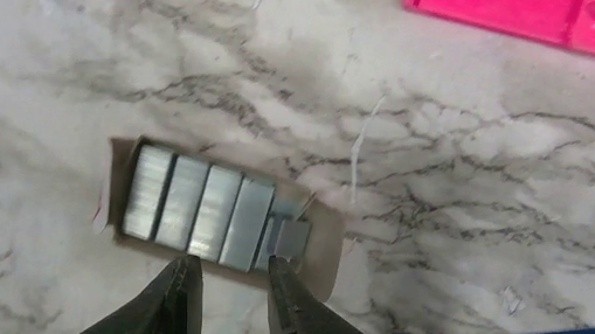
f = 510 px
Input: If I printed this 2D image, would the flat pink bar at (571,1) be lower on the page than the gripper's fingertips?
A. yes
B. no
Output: B.
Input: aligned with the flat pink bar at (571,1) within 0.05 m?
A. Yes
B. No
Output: B.
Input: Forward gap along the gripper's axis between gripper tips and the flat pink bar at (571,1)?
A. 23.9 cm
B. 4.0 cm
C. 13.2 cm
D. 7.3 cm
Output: D.
